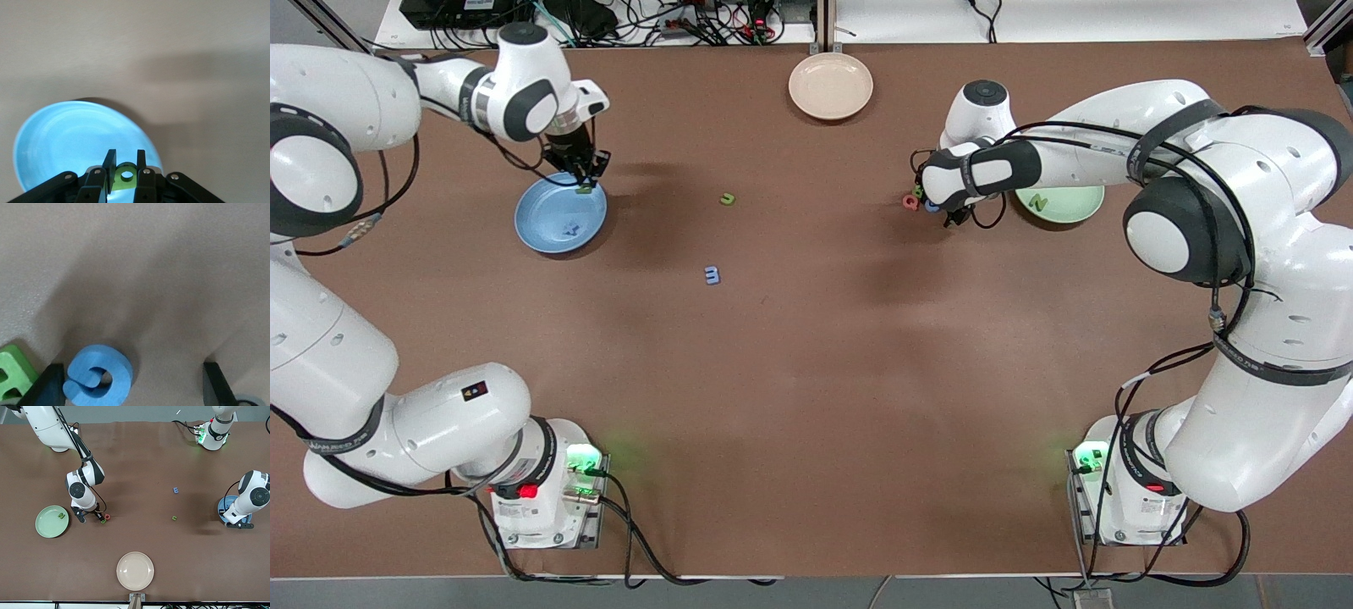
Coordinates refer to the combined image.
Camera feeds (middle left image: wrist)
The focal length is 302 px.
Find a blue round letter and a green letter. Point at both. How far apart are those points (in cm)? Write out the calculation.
Blue round letter: pixel (99, 379), depth ≈ 14.2 cm
Green letter: pixel (3, 374), depth ≈ 14.5 cm
Gap in the image plane ≈ 4.7 cm
Depth gap = 14.5 - 14.2 = 0.3 cm
Total distance = √(gap in the image plane² + depth gap²) = √(4.7² + 0.3²) = 4.7 cm
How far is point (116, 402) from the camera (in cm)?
14.2
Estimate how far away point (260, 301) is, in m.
0.14
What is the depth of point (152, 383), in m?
0.15
